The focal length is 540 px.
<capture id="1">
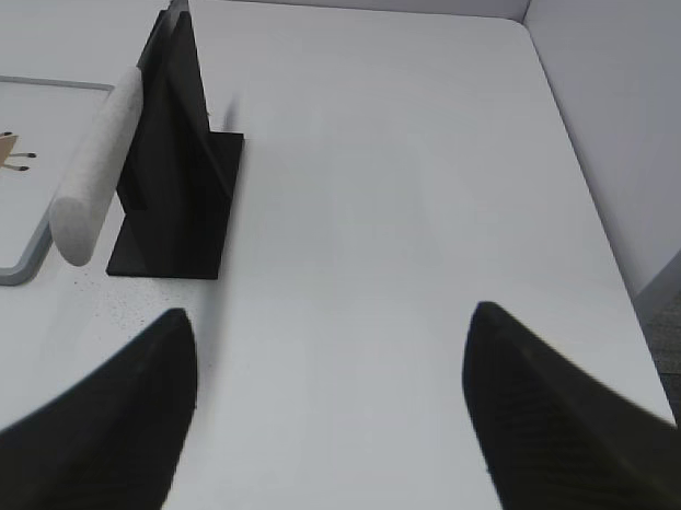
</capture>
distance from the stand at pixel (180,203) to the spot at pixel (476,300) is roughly 9.0 in
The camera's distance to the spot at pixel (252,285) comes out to 15.5 in.
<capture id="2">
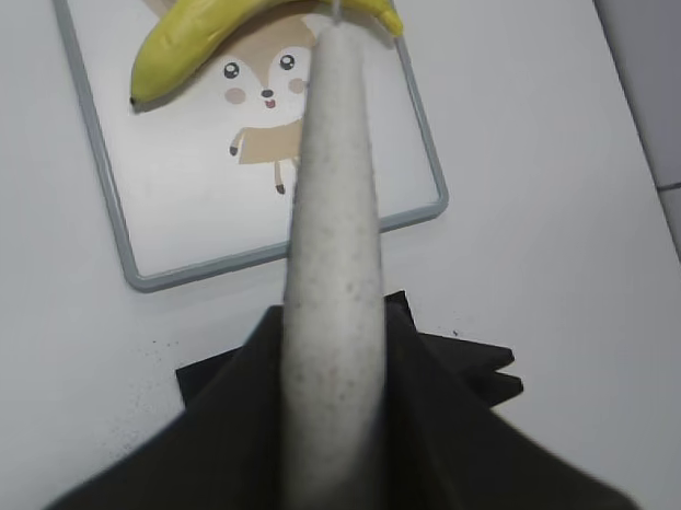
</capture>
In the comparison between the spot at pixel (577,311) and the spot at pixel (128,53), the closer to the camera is the spot at pixel (128,53).
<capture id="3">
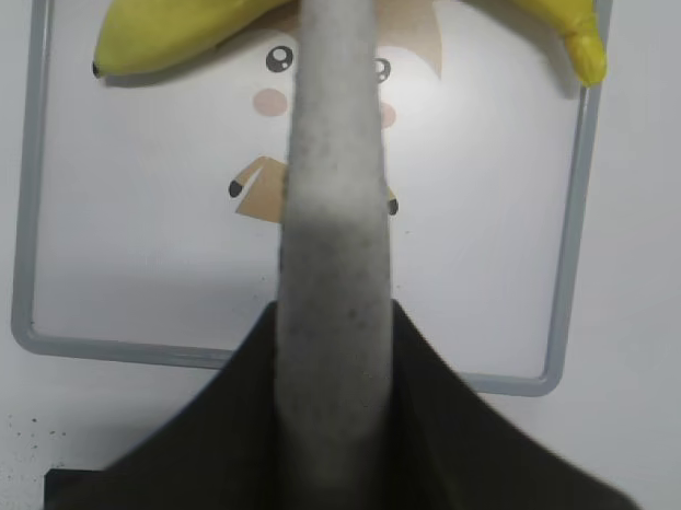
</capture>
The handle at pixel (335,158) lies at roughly 3.1 in from the camera.
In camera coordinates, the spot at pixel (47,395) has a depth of 9.1 in.
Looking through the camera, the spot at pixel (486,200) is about 8.7 in away.
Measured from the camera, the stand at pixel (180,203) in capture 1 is 15.3 in away.
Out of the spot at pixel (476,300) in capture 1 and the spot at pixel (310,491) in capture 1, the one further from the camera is the spot at pixel (476,300) in capture 1.
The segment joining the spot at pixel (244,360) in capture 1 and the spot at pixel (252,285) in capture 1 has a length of 2.3 in.
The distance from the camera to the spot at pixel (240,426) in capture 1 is 13.2 in.
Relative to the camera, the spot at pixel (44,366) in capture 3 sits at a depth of 9.0 in.
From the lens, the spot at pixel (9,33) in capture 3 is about 8.2 in away.
